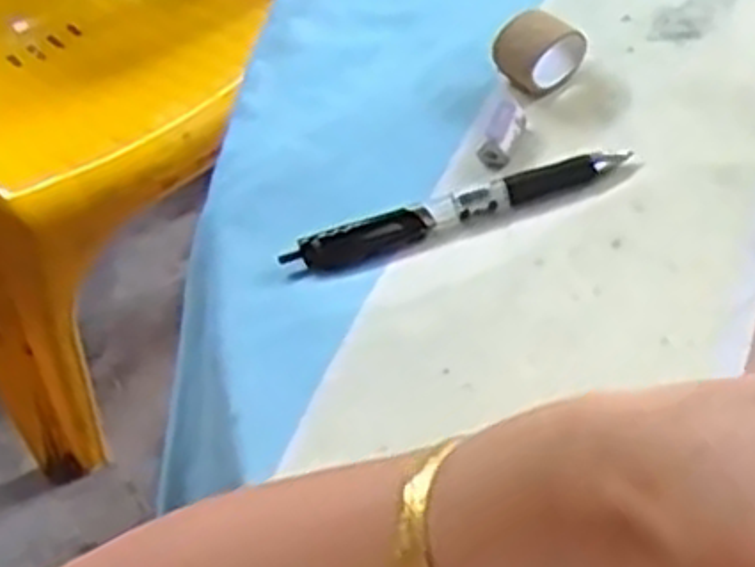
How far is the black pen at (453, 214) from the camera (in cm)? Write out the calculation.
Edges: (281, 263), (631, 157)
True size parallel to the image plane: about 14.7 cm
Size in pixels = sqrt((631 - 281)^2 + (263 - 157)^2) = 366 px
Focal length: about 1140 px
Distance from the camera = focal length * true size / size in pixels = 1140 * 14.7 / 366 = 45.8 cm
